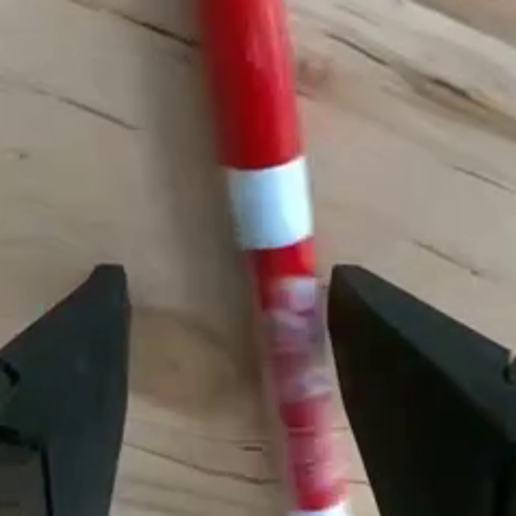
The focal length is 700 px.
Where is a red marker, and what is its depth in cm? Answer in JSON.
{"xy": [237, 22], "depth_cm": 8.7}
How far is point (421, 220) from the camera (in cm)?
10.7
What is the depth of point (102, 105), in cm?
9.5
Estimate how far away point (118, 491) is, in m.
0.12
